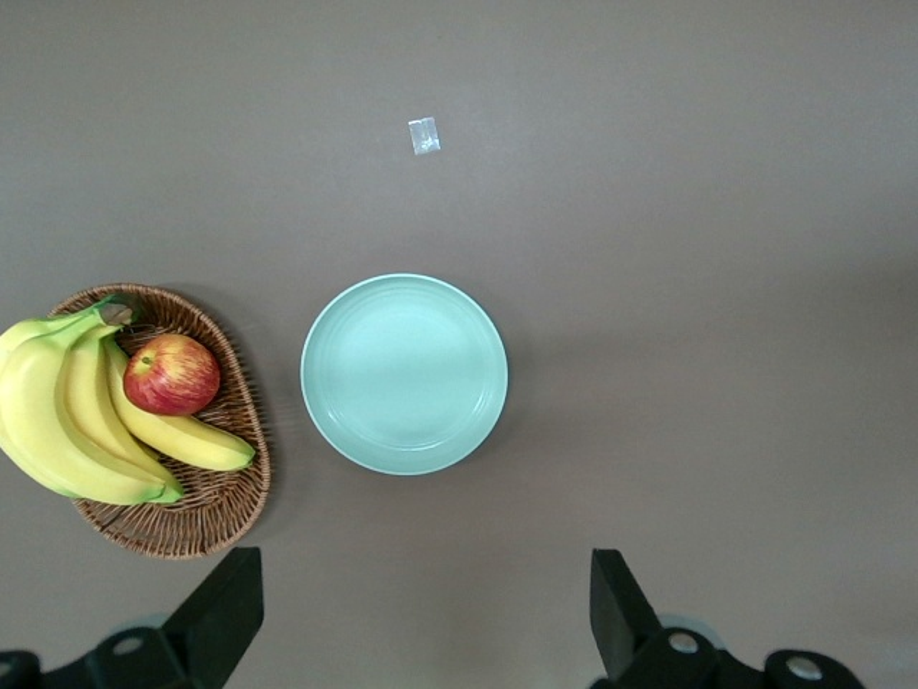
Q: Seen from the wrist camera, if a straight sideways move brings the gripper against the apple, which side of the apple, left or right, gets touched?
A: right
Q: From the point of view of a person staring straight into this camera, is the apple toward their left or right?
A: right
